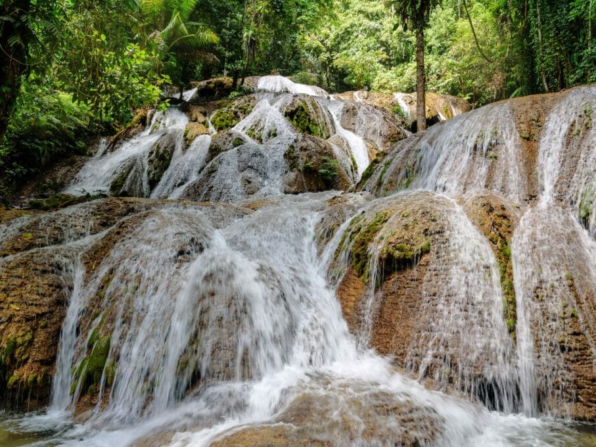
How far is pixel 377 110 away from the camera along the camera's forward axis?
46.8ft

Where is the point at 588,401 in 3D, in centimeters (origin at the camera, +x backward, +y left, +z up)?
(-299, -243, -149)

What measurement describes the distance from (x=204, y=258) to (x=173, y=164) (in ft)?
23.4

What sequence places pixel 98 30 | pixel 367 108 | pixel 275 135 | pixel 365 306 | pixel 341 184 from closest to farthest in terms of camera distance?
pixel 365 306, pixel 98 30, pixel 341 184, pixel 275 135, pixel 367 108

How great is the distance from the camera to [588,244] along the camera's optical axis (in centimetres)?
385

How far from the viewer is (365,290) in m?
4.26

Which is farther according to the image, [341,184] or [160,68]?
[160,68]

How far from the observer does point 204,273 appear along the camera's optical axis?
14.0 feet

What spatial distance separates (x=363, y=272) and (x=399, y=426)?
202cm

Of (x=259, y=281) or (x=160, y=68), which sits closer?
(x=259, y=281)

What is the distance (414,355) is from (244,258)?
242 cm

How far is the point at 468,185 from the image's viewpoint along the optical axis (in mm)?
5511

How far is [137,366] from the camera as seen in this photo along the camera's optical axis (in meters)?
3.51

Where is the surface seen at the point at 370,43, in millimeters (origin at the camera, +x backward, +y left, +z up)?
(-24080, -4967, 12291)

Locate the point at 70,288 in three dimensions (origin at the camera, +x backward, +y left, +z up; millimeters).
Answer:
(-4381, 2890, -822)

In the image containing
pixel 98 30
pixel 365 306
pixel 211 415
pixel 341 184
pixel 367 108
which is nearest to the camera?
pixel 211 415

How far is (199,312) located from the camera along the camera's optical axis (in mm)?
3861

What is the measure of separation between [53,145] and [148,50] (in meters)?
7.71

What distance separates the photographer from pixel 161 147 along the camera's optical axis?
1139 centimetres

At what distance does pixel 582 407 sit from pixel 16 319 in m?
5.51

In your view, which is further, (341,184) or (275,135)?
(275,135)

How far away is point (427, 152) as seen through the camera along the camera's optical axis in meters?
6.63

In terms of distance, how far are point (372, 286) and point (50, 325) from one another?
147 inches
